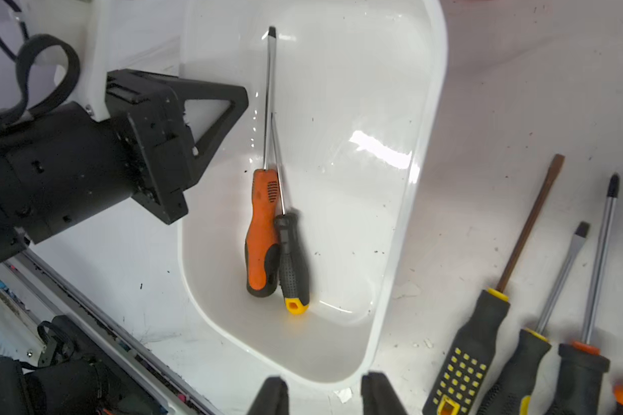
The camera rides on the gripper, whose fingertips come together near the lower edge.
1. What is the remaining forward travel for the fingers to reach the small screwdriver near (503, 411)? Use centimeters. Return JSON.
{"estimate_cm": 7}
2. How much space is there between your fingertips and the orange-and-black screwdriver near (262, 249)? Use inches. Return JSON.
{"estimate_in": 7}
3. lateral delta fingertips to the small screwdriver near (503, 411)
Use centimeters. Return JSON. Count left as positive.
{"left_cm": -11}
